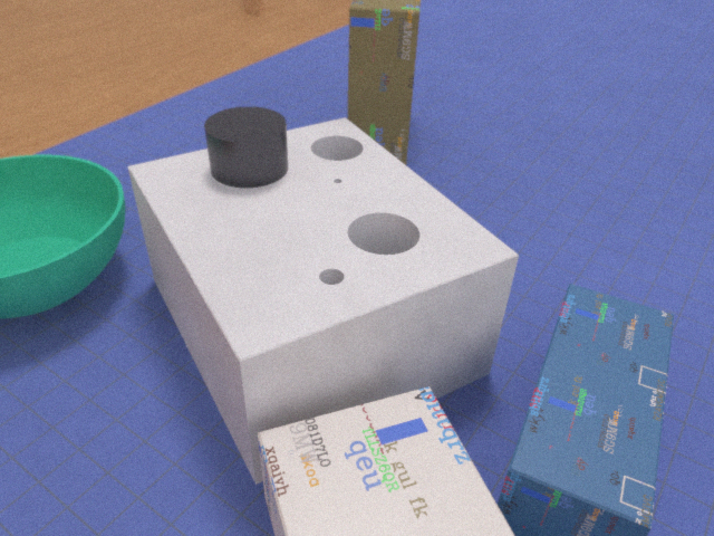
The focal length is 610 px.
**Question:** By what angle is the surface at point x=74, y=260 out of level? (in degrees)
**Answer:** 85

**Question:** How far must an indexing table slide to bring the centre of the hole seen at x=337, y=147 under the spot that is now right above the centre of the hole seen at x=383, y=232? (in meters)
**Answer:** 0.079

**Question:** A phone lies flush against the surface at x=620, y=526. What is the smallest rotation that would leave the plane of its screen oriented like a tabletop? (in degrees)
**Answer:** 90

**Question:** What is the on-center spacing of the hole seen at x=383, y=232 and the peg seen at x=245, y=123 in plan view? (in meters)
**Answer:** 0.083

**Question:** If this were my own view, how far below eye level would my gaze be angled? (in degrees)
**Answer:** 39

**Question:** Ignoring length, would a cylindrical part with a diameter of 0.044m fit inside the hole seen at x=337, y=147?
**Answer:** no

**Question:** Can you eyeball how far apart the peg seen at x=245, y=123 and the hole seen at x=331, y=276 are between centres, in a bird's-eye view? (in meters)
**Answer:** 0.093

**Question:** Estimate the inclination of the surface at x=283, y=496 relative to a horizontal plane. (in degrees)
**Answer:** 2

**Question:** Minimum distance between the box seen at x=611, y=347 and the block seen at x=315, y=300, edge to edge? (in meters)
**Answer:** 0.022

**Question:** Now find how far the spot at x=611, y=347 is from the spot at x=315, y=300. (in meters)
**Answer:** 0.125

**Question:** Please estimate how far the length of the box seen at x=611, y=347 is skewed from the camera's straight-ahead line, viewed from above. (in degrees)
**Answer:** 24

